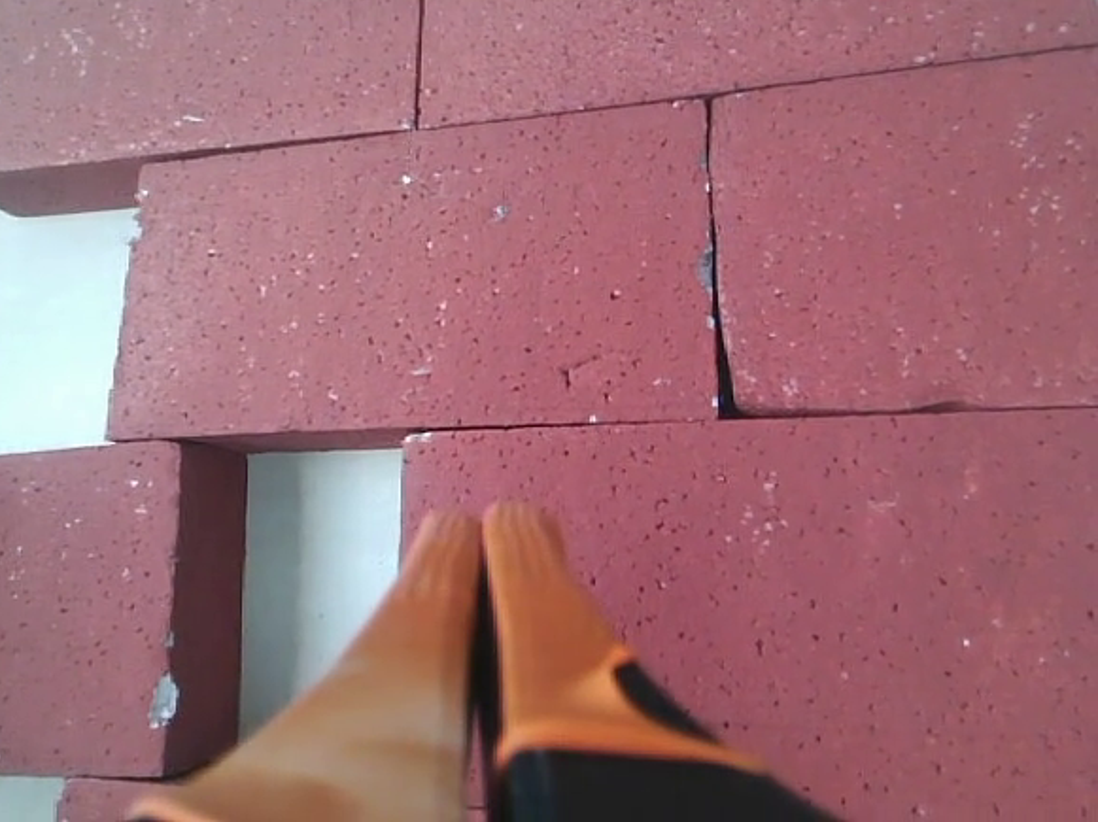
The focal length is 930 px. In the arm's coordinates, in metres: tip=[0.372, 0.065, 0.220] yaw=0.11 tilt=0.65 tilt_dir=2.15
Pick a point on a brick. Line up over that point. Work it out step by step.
Brick: at (67, 581)
Going straight down, the gripper lands at: (672, 554)
Error right in the image ≈ -0.230 m
Error up in the image ≈ -0.014 m
Image right, in the arm's axes = (cos(yaw), sin(yaw)) = (cos(0.11), sin(0.11)) = (0.994, 0.110)
Image up, in the arm's axes = (-sin(yaw), cos(yaw)) = (-0.110, 0.994)
Move = error right * image right + error up * image up = -0.230 * (0.994, 0.110) + (-0.014) * (-0.110, 0.994) = (-0.227, -0.039) m
Target = tip + move = (0.372, 0.065) + (-0.227, -0.039) = (0.145, 0.026) m
Distance to move = sqrt((-0.227)^2 + (-0.039)^2) = 0.230 m
Lined up before the move (within 0.02 m)? 0.230 >= 0.02, so no
